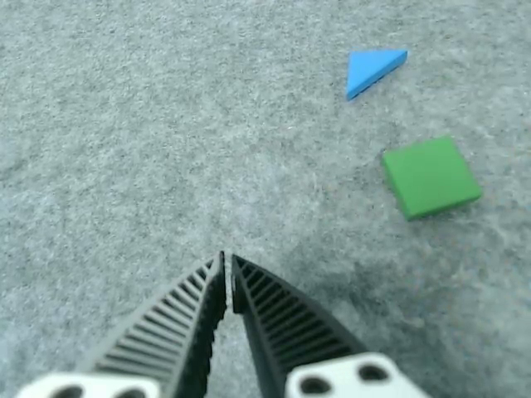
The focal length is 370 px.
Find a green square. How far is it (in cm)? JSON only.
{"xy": [430, 176], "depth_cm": 18.3}
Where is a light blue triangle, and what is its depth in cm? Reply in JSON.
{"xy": [369, 66], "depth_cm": 22.8}
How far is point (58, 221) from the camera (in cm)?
22.3
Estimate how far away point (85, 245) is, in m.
0.21
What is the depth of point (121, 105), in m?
0.27
